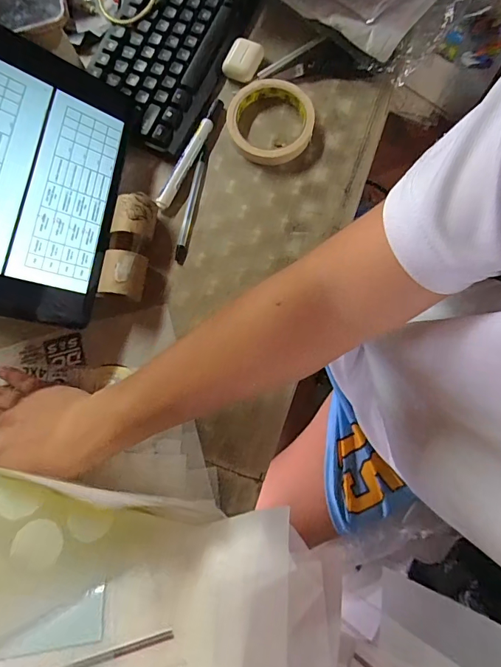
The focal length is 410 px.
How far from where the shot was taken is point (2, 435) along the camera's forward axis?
353 millimetres

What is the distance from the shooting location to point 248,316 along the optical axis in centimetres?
29.3

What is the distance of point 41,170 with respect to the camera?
1.173ft

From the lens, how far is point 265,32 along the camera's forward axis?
43.6 cm

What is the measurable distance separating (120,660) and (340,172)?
457 mm

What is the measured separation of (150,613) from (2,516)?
130 millimetres

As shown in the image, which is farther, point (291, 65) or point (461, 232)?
point (291, 65)

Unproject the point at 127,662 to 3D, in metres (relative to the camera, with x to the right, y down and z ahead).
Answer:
(-0.085, 0.220, 0.323)

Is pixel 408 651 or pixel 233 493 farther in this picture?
pixel 408 651

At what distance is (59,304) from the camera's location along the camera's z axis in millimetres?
369

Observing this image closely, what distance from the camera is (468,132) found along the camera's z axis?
0.20m

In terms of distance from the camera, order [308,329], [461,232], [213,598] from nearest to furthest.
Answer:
[461,232]
[308,329]
[213,598]

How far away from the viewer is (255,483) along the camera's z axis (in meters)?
0.41

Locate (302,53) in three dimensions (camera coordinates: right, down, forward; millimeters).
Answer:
(61, -327, 433)

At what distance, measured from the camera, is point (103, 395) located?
1.119 feet

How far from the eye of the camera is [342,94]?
0.44m

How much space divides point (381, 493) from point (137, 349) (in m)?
0.41

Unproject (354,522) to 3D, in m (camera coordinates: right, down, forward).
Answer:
(0.149, 0.259, 0.638)

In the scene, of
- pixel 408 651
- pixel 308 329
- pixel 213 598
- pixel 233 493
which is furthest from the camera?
pixel 408 651

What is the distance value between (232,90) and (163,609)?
50.0 centimetres

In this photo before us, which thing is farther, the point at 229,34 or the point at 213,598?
the point at 229,34

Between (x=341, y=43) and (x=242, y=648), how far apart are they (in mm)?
555

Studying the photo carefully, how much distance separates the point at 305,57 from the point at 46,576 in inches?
21.54
